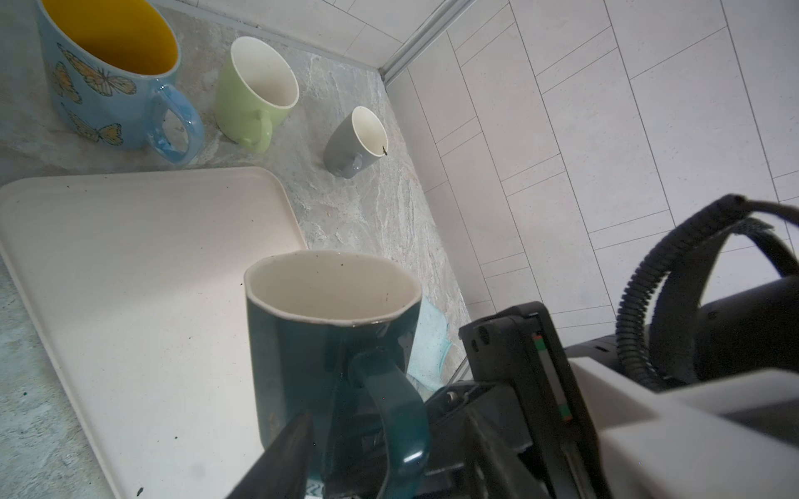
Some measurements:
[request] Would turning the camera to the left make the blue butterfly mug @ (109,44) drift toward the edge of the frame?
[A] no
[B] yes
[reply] A
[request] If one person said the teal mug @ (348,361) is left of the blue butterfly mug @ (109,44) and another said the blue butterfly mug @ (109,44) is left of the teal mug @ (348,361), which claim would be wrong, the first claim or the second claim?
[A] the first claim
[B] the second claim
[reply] A
